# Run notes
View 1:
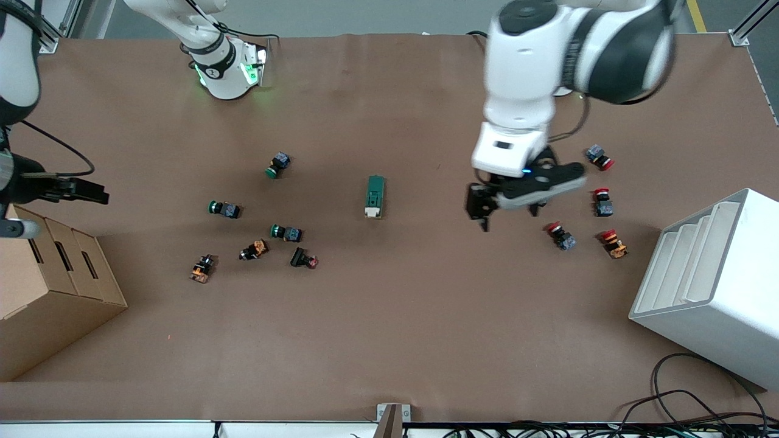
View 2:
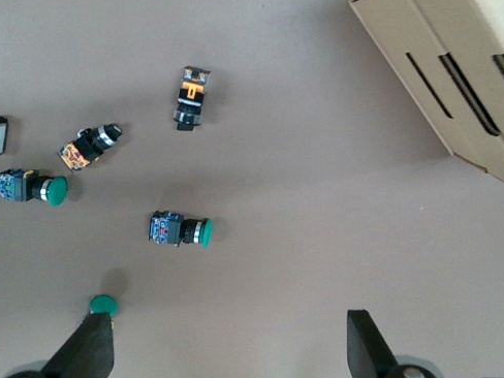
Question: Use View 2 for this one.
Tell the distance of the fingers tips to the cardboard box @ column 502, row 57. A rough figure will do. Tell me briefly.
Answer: 236 mm from the fingertips.

